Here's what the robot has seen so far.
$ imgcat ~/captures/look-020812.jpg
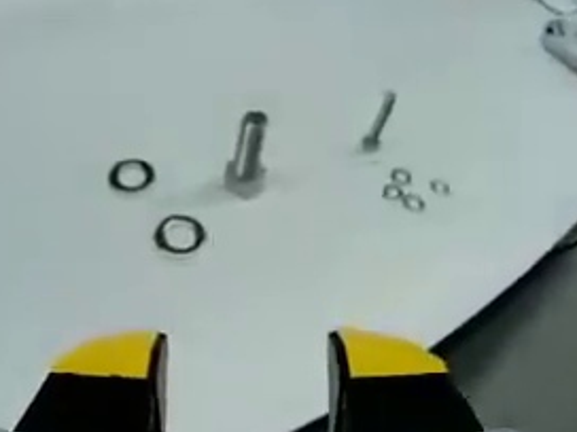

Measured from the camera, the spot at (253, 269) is 0.31 metres away.
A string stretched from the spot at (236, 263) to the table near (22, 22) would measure 0.39 metres.
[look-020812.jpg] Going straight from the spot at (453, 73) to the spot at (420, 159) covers 0.19 metres.
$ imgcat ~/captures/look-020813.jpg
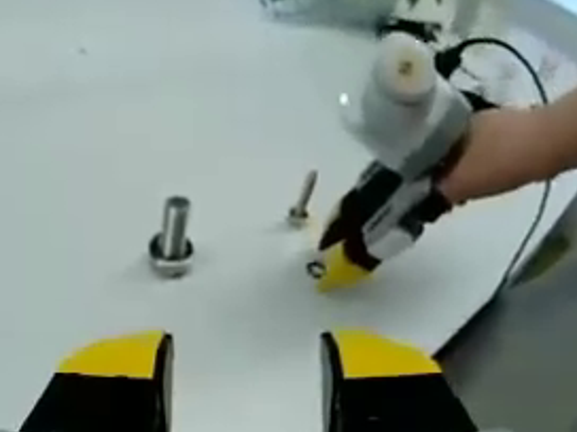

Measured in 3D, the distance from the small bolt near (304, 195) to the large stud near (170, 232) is 0.14 metres.
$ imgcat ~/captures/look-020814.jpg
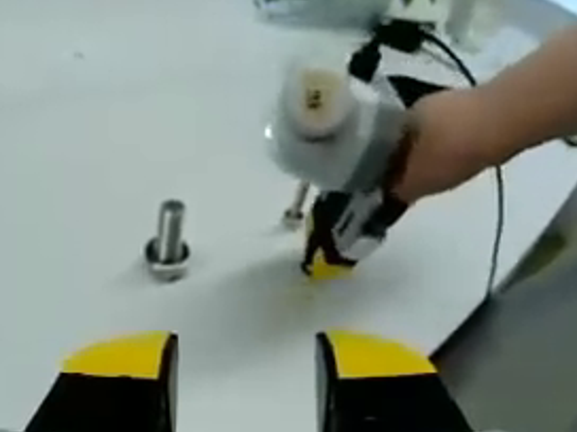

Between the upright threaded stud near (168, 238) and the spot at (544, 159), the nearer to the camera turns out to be the upright threaded stud near (168, 238).
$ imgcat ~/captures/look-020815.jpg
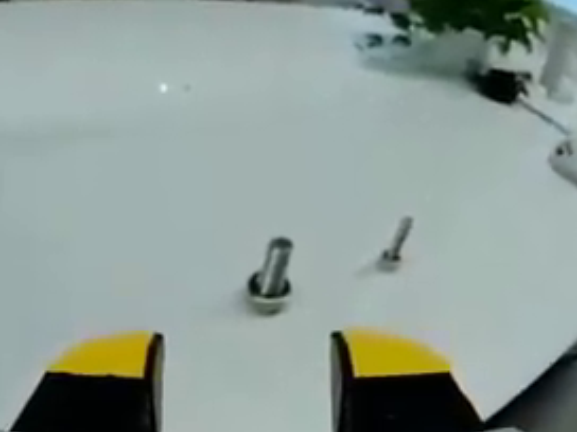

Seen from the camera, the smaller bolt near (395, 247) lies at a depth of 0.43 metres.
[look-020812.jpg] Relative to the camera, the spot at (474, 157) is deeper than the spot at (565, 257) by 0.07 metres.
